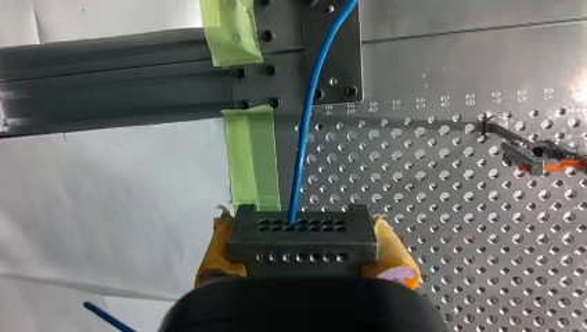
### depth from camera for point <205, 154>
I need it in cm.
42.0cm

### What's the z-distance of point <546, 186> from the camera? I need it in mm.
355mm

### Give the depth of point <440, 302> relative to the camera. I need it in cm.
40.0cm

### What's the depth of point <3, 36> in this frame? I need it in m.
0.445m

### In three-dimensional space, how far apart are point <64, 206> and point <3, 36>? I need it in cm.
19.4cm

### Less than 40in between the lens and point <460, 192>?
yes

